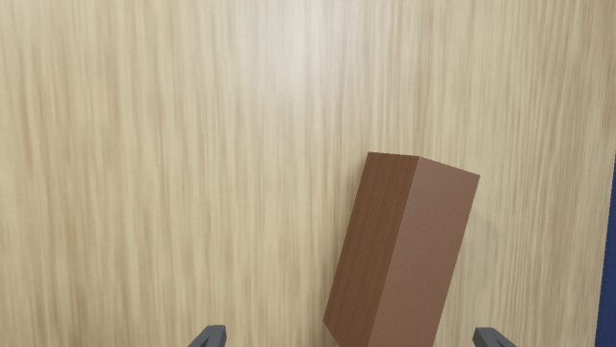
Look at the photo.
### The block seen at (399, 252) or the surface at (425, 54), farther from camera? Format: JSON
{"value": "surface at (425, 54)"}

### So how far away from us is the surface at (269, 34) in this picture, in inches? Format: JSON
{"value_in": 9.9}

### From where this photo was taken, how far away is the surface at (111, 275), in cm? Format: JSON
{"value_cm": 23.5}

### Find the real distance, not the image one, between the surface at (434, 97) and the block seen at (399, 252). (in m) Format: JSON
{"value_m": 0.160}

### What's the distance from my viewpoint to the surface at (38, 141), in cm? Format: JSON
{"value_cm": 21.3}

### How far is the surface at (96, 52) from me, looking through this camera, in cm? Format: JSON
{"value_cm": 21.8}

